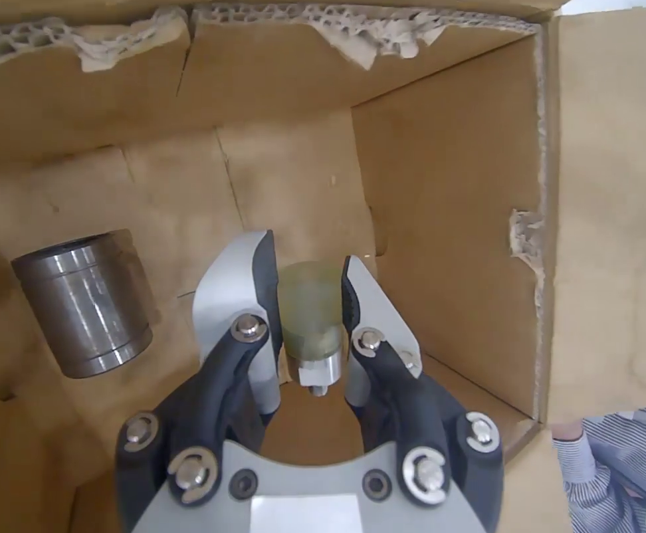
- How far from the camera would you say the point at (96, 184) is?
- around 0.192 meters
- Has the box at pixel (446, 216) got more than 0.4 meters of space between it and the camera? (yes/no)
- no
- How far is the small yellowish cylinder at pixel (309, 309) from me, looking through this camera?
- around 0.110 meters
- distance the box at pixel (446, 216) and the small yellowish cylinder at pixel (309, 309)
- around 0.143 meters
- Using depth, how far is the steel cylinder at pixel (80, 304) from the point at (227, 129)?
- around 0.143 meters
- The steel cylinder at pixel (80, 304) — depth?
- around 0.158 meters
